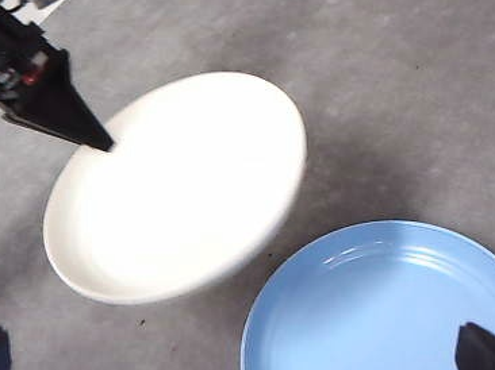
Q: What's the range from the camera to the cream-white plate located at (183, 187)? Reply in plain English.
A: Approximately 44.1 cm.
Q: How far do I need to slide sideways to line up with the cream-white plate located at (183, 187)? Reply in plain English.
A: Looks like 3.6 cm left.
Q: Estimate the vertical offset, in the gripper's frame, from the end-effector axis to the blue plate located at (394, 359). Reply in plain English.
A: Looks like 18.2 cm down.
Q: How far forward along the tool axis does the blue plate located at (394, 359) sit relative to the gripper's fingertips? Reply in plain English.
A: About 24.4 cm.
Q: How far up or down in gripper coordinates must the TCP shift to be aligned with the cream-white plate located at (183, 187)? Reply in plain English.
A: The gripper should go 8.0 cm down.
